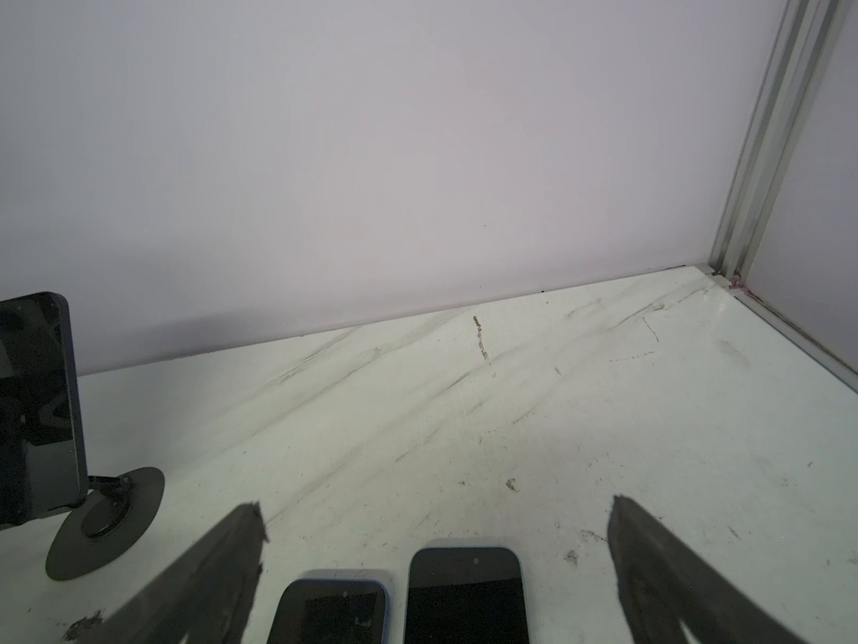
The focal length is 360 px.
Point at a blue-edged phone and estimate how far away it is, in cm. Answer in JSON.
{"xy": [330, 611], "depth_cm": 21.9}
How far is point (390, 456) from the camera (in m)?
0.306
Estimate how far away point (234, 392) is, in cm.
39.6
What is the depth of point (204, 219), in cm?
40.8
